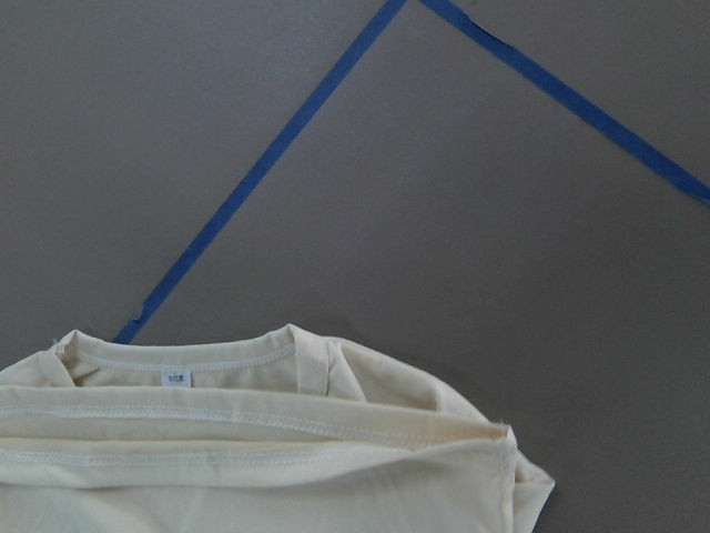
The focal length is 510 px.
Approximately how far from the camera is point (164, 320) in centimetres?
31.9

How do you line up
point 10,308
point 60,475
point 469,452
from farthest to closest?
1. point 10,308
2. point 60,475
3. point 469,452

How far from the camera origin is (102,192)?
0.334 m

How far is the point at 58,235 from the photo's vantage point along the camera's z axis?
339 mm

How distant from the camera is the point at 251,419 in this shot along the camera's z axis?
28.8cm

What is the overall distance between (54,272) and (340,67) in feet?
0.747

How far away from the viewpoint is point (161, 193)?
12.82 inches

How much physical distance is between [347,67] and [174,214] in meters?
0.140

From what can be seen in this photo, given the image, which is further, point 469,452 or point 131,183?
point 131,183

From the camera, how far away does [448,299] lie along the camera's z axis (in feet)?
0.939

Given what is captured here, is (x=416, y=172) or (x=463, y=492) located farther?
(x=416, y=172)

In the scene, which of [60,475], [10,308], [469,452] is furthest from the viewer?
[10,308]

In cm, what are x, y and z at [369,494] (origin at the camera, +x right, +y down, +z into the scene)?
(0.7, 12.4, 27.6)

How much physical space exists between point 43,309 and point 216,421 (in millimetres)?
146

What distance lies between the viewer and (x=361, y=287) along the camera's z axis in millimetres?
297

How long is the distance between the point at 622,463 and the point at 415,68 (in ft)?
0.794

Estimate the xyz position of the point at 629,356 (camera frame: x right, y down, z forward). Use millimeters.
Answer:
(141, 48, 265)

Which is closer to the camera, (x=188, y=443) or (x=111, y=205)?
(x=188, y=443)

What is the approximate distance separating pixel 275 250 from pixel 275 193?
3.5 centimetres

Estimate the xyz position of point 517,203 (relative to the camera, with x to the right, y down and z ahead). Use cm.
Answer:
(8.8, -3.4, 28.2)

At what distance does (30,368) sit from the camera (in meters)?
0.326

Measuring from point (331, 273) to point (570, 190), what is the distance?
0.460ft

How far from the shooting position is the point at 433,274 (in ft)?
0.948
